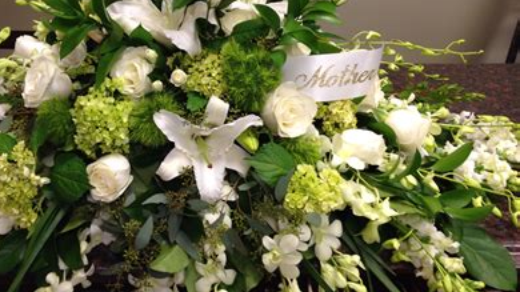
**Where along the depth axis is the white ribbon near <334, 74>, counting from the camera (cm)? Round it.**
It's about 136 centimeters away.

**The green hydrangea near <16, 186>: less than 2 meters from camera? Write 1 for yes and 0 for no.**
1

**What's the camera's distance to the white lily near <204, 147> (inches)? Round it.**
52 inches or so.

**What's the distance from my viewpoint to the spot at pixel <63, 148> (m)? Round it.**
About 1.34 meters.

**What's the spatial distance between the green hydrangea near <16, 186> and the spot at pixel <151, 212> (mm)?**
approx 197 millimeters

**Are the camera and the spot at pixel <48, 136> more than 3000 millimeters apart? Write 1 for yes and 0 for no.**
0

